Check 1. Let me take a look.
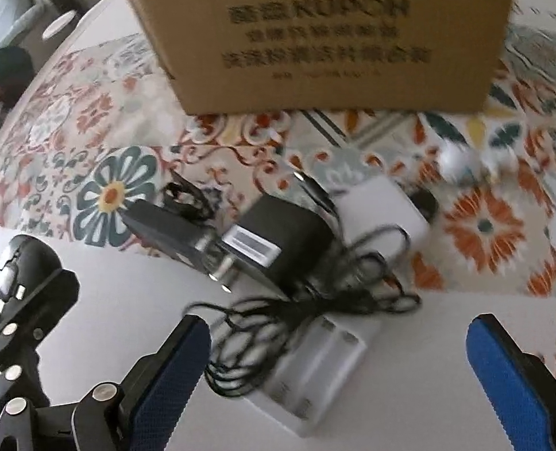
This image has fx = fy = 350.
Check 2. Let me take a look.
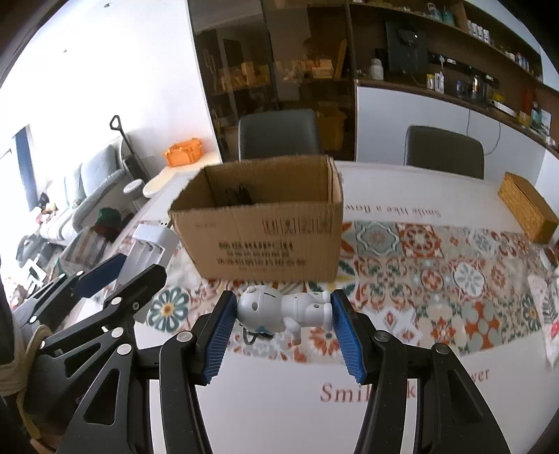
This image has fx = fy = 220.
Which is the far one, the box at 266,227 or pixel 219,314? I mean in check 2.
box at 266,227
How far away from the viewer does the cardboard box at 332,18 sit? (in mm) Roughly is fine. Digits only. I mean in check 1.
173
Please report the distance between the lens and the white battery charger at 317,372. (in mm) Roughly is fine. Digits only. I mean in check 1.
169
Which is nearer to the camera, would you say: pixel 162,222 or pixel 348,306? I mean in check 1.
pixel 348,306
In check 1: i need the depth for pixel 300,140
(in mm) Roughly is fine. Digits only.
245
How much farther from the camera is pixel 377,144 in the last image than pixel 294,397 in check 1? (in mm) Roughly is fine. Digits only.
786
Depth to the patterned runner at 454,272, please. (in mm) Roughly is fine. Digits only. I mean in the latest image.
302
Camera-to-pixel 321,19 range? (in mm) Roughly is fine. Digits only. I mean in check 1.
175
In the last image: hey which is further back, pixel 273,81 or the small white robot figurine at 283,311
pixel 273,81
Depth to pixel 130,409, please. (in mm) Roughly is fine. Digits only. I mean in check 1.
69
